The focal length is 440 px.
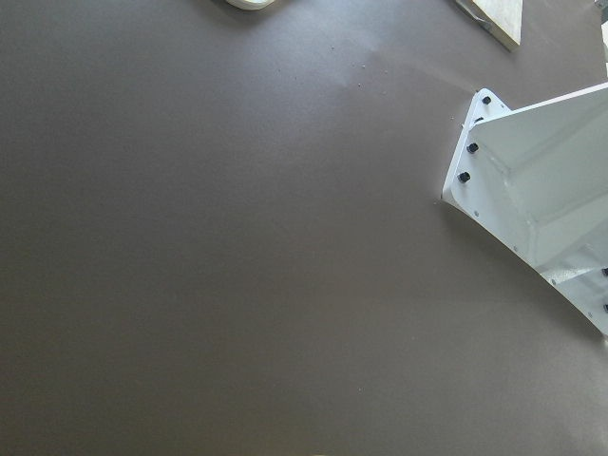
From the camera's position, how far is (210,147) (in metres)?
0.334

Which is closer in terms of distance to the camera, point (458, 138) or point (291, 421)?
point (291, 421)

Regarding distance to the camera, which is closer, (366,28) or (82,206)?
(82,206)

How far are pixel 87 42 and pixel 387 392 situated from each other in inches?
13.12

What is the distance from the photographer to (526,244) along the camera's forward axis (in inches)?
18.87

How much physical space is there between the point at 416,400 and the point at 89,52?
0.348 metres

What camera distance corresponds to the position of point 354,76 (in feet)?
1.566

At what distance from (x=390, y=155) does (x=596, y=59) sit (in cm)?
89.5

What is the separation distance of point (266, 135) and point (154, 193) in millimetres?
116

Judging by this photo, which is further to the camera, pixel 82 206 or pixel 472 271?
pixel 472 271

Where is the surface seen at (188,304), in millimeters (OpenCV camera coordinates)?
(-71, 45, 272)

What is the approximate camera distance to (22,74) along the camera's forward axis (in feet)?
0.929

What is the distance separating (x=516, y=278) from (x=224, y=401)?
340mm

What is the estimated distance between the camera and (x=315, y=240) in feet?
1.136

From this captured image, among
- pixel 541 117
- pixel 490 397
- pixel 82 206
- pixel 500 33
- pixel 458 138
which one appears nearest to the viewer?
pixel 82 206

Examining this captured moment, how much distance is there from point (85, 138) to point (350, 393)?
0.244 metres

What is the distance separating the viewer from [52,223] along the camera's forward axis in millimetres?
252

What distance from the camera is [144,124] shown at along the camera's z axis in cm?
31.4

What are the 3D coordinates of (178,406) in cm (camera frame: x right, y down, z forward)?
(-7.0, 9.7, 24.3)

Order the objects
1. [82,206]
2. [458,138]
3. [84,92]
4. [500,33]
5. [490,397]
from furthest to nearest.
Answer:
[500,33], [458,138], [490,397], [84,92], [82,206]

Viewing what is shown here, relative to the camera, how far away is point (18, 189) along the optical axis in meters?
0.251

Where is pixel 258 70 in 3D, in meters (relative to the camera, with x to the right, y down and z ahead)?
(-0.041, -0.145, 0.402)

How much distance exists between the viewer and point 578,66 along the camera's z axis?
926 millimetres
